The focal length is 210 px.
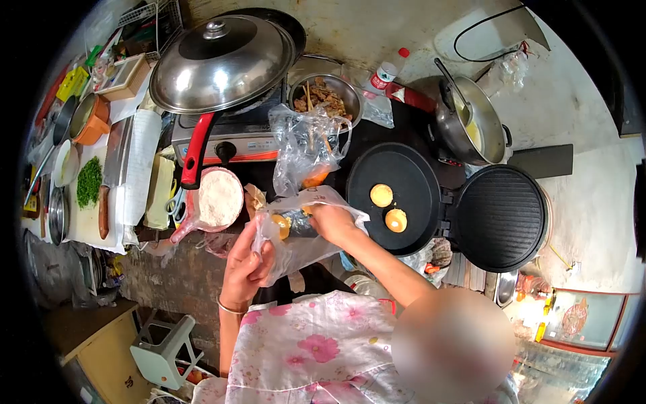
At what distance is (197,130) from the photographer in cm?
25.9

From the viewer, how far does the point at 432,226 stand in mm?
617

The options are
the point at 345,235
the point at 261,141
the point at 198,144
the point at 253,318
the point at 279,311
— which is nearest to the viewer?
the point at 198,144

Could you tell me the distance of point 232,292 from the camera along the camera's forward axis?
257 mm

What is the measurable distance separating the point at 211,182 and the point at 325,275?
438mm

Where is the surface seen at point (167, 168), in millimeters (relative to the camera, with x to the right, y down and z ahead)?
(-467, -119, 421)

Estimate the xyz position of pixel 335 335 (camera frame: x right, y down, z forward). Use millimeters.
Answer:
(-2, 200, 291)

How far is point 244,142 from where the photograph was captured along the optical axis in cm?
43.4

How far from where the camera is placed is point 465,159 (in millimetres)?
599

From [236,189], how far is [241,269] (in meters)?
0.28

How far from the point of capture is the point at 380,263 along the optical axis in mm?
362

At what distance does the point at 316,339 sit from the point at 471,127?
892 mm

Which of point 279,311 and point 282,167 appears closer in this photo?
point 279,311

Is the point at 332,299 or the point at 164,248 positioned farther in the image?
the point at 164,248

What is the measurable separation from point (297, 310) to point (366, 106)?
0.61 m

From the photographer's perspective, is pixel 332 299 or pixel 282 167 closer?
pixel 332 299

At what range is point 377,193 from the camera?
544 millimetres

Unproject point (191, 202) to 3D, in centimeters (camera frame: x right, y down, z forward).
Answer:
(-37.0, -2.4, 43.2)

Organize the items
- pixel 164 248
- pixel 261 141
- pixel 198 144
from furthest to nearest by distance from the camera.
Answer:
1. pixel 164 248
2. pixel 261 141
3. pixel 198 144

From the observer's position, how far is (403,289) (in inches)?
13.39

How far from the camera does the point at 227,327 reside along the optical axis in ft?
0.87

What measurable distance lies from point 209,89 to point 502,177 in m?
0.78

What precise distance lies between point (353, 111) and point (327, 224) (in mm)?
373
